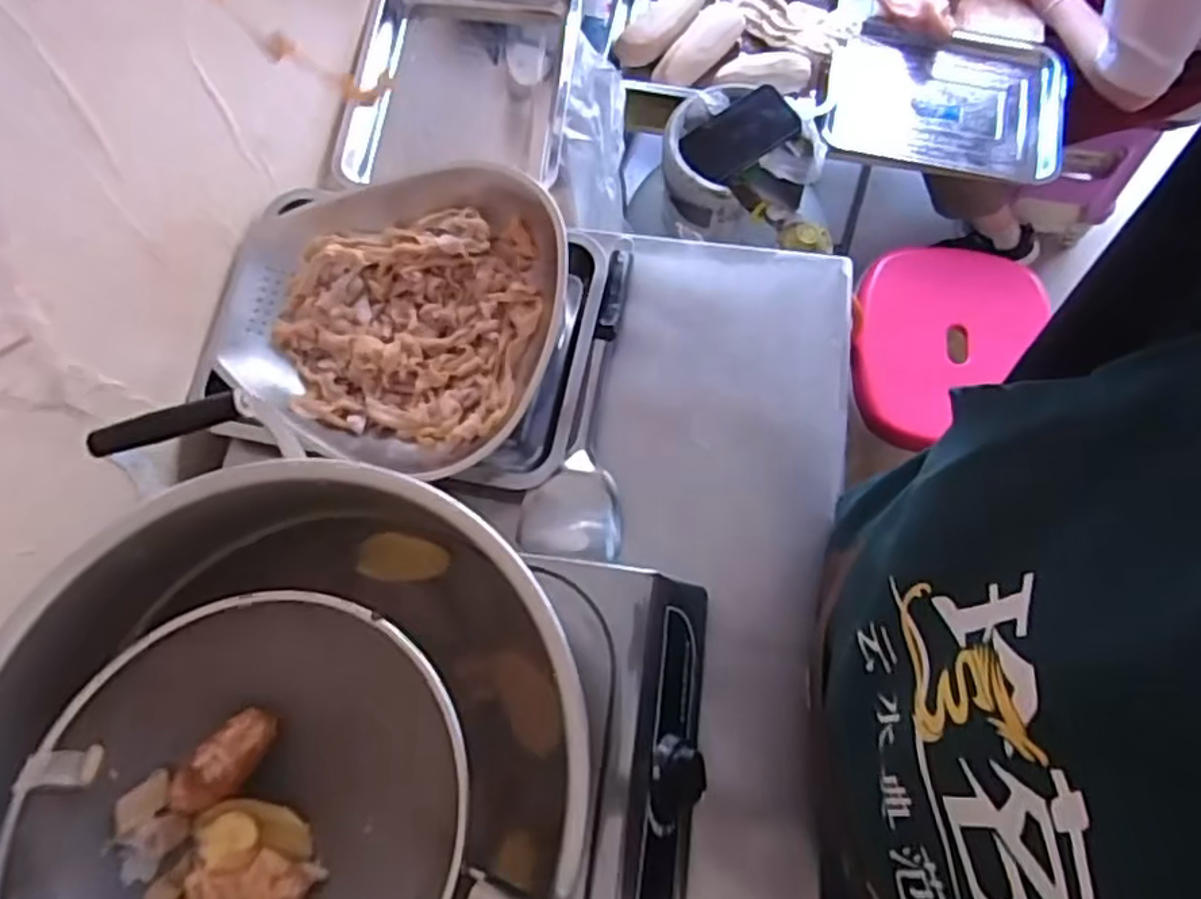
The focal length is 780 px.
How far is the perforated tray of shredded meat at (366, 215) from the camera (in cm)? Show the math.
Edges: (214, 322), (563, 322)
True span ~ 32.9 cm
Apparent span = 563 - 214 = 349 px
Distance from the camera = focal length * true span / apparent span = 780 * 32.9 / 349 = 73.5 cm
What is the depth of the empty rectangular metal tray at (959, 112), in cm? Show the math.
Edges: (826, 83), (1064, 122)
True span ~ 36.7 cm
Apparent span = sqrt((1064 - 826)**2 + (122 - 83)**2) = 241 px
Distance from the camera = focal length * true span / apparent span = 780 * 36.7 / 241 = 118.8 cm
